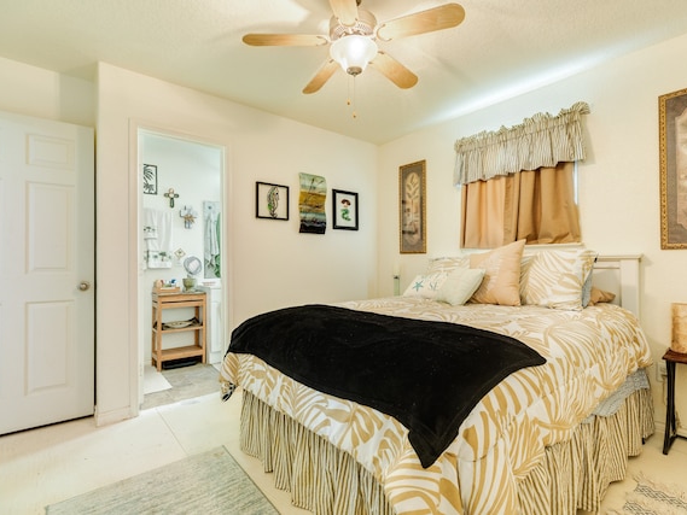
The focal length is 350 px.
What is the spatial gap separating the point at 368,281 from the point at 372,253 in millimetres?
334

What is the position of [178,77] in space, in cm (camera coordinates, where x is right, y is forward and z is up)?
(-125, 267, 136)

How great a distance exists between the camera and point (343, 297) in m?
3.84

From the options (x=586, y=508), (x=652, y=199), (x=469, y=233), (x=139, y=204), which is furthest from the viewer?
(x=469, y=233)

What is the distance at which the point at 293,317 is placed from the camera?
1835 mm

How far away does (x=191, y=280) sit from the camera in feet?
13.2

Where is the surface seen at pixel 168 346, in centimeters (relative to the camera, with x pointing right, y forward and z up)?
(-195, 395, -100)

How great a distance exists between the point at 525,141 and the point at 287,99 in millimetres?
2002

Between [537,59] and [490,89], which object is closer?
[537,59]

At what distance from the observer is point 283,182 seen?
3.39m

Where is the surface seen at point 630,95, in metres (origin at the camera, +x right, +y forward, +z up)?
(1.92, 2.26, 1.08)

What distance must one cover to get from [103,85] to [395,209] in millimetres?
2790

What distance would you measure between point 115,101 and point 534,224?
129 inches

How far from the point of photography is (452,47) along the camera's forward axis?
222cm

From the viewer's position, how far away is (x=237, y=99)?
9.91 ft

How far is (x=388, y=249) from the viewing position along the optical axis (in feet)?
13.3

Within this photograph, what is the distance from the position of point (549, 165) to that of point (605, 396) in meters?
1.74

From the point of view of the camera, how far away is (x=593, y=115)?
2432 mm

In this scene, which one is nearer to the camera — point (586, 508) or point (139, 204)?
point (586, 508)

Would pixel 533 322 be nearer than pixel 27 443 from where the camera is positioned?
Yes

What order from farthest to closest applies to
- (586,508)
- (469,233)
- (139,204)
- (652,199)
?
(469,233) → (139,204) → (652,199) → (586,508)

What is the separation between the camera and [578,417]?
131 cm

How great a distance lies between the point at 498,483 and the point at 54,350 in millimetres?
2880
